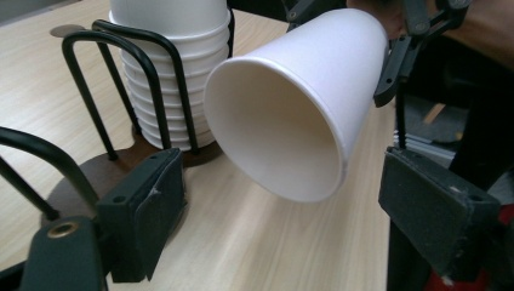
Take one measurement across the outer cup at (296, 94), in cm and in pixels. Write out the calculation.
True span ≈ 7.4 cm
Edge pixels: (217, 67), (364, 118)
Span in the image = √((364 − 217)² + (118 − 67)²) = 156 px
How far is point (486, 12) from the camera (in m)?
0.22
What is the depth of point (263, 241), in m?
0.21
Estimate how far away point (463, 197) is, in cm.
5.7
